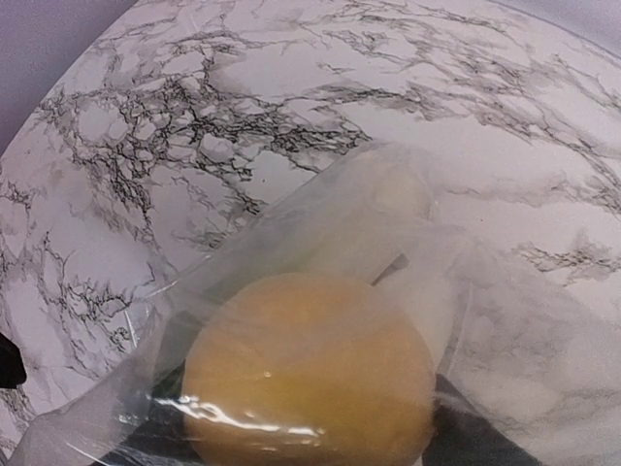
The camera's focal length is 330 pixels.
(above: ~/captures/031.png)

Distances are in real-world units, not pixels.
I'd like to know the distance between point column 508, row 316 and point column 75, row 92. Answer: 54.2 cm
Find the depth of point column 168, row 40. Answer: 35.9 cm
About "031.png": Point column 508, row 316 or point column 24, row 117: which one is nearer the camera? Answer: point column 508, row 316
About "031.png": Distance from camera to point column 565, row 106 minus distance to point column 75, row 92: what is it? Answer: -13.6 cm
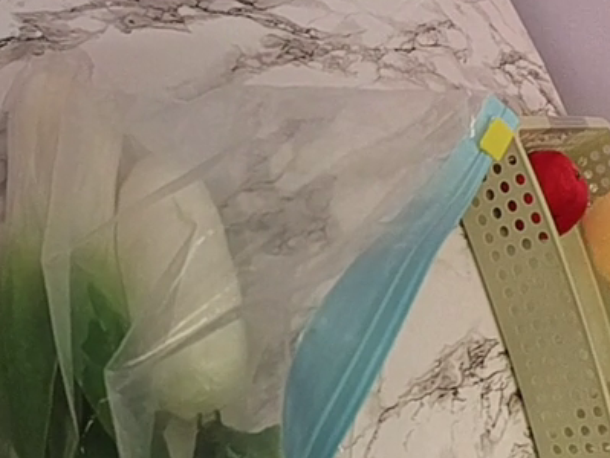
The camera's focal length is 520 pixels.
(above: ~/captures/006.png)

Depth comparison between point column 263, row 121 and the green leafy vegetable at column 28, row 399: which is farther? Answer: point column 263, row 121
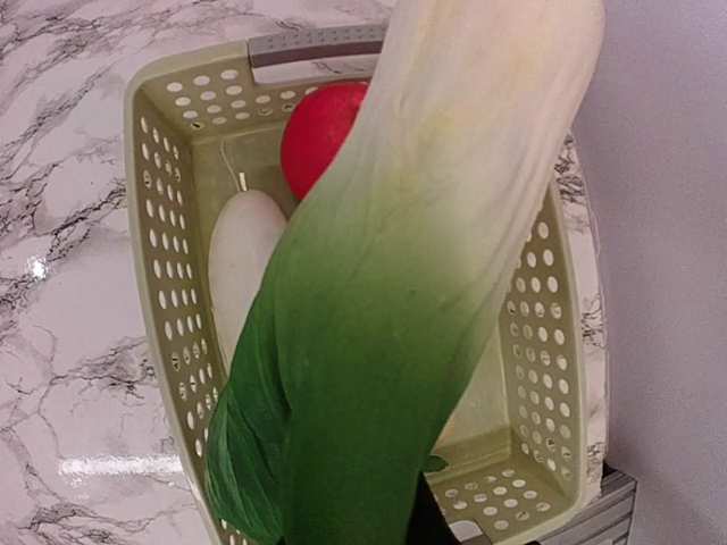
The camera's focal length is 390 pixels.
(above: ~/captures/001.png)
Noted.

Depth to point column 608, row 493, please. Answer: 27.9 cm
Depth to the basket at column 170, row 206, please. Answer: 19.7 cm
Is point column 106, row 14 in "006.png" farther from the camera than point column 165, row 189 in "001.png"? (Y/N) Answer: Y
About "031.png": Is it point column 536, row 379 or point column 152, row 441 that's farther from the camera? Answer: point column 536, row 379
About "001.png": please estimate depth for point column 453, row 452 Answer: 25.6 cm
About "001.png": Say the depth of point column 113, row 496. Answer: 22.1 cm
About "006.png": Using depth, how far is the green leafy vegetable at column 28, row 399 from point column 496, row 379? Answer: 32.2 cm
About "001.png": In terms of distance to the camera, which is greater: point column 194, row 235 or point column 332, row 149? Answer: point column 194, row 235
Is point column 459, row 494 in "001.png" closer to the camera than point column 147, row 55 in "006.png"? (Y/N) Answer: Y
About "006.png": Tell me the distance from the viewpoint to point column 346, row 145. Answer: 36.0 cm
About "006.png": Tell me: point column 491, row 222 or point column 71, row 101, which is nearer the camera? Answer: point column 71, row 101
